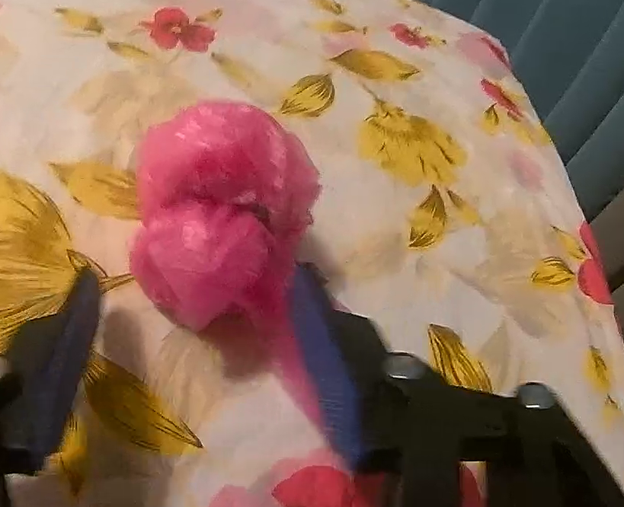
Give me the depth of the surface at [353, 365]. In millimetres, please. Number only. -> 88
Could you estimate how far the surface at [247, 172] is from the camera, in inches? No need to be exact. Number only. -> 4
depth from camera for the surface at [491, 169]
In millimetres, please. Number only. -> 241
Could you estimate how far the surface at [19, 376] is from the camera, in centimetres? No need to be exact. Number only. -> 7
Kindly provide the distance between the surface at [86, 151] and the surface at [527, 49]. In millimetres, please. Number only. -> 554
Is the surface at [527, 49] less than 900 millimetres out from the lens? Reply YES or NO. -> YES
